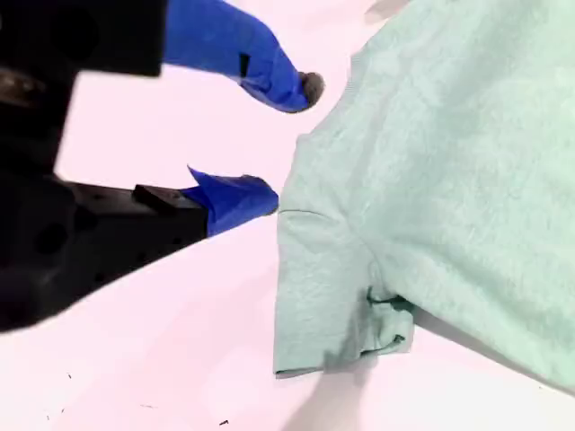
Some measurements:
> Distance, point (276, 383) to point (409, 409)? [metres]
0.057 metres
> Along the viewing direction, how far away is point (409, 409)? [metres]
0.123 metres
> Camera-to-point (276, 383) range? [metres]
0.153 metres
